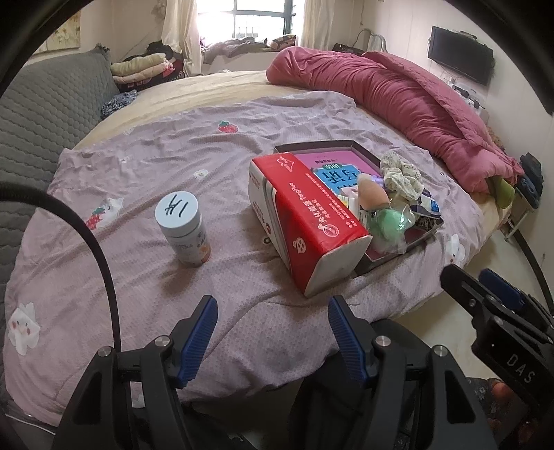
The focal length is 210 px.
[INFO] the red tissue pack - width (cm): 10
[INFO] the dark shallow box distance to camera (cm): 30
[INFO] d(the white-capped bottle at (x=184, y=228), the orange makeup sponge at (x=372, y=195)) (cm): 23
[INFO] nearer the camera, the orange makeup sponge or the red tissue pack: red tissue pack
